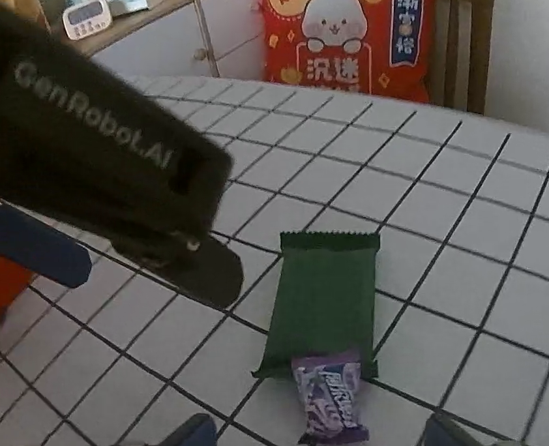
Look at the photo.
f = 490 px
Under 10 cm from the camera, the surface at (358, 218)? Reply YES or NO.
NO
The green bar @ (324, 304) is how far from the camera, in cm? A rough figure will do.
22 cm
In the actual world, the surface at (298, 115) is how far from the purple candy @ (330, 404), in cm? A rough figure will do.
27 cm
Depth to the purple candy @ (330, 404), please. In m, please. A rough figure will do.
0.18 m
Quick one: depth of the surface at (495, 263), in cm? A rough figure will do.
23 cm
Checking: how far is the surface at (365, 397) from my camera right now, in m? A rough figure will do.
0.19 m
